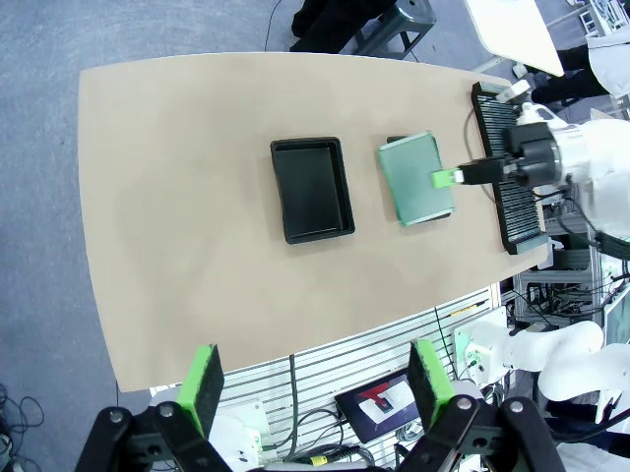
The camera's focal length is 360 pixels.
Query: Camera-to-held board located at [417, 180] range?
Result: 737mm
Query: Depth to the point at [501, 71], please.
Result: 2373mm
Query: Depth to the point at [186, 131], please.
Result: 585mm
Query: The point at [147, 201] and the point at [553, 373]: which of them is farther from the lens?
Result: the point at [553, 373]
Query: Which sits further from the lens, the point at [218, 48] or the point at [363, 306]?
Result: the point at [218, 48]
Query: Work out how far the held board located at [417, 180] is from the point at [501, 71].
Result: 2430mm
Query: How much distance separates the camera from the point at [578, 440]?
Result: 1549mm
